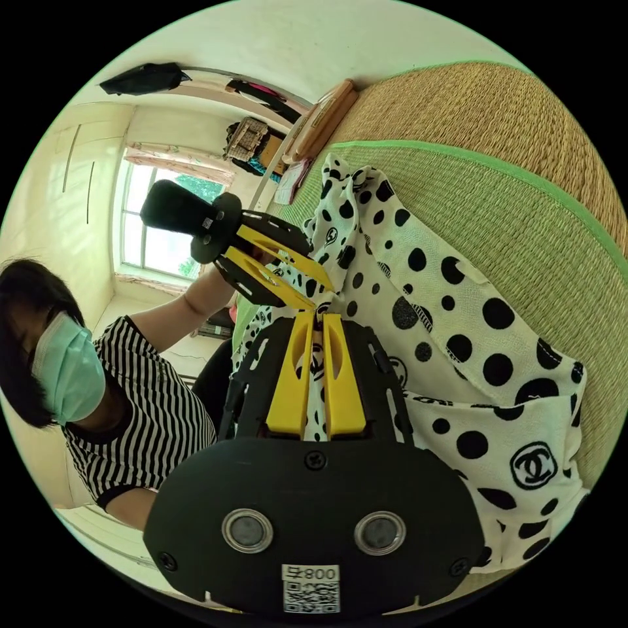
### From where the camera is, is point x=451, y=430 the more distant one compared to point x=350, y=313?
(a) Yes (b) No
(b) No

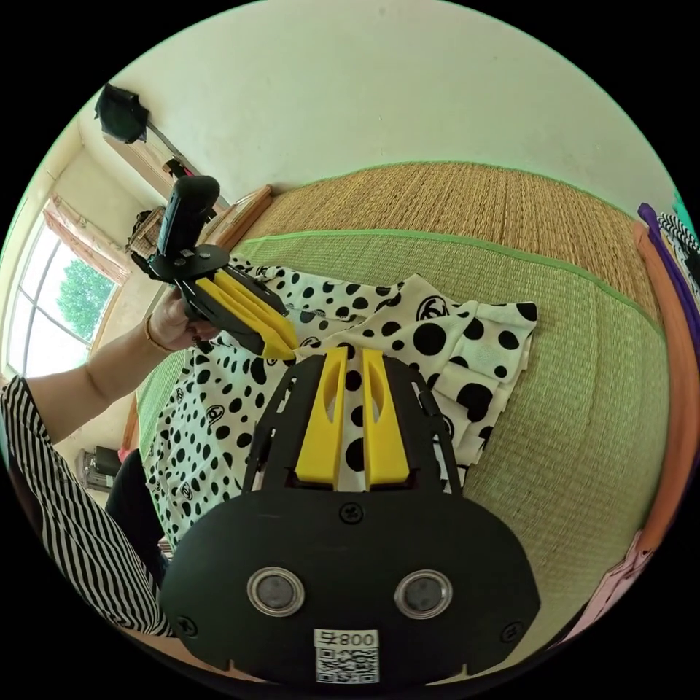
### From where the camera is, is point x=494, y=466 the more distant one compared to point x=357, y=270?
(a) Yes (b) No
(b) No

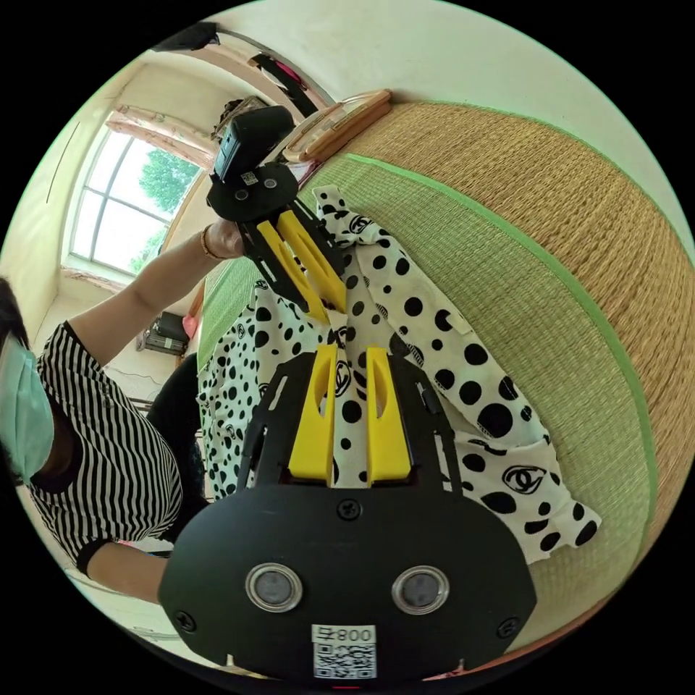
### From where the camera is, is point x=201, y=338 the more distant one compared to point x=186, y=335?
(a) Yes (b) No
(b) No

